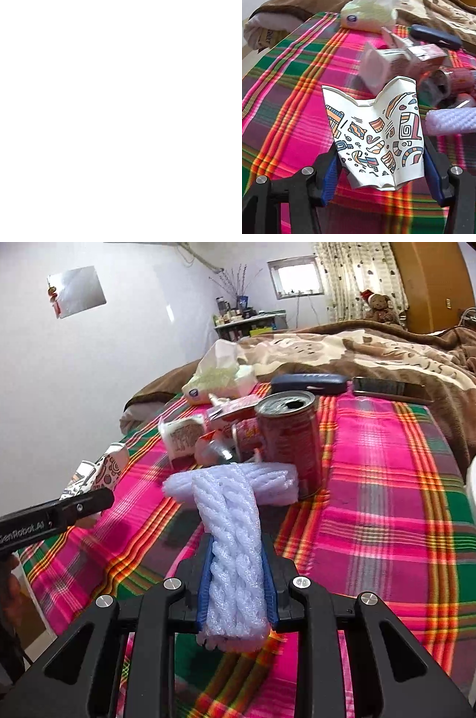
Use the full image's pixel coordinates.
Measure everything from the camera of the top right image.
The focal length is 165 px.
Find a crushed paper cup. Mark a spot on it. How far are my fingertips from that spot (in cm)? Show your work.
Where the fingertips would meet: pixel (382, 139), depth: about 13.1 cm
Crushed paper cup: pixel (377, 136), depth: about 11.4 cm
Forward = object depth - fingertip depth = 11.4 - 13.1 = -1.7 cm
Right of the fingertips: about -0.4 cm
Down from the fingertips: about -0.7 cm
Total distance = sqrt(forward^2 + right^2 + down^2) = sqrt((-1.7)^2 + (-0.4)^2 + (-0.7)^2) = 1.9 cm
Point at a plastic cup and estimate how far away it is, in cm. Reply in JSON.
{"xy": [377, 69], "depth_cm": 22.1}
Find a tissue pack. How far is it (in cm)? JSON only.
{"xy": [369, 16], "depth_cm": 35.7}
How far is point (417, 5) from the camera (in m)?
0.933
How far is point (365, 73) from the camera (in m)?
0.245
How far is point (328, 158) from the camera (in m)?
0.089
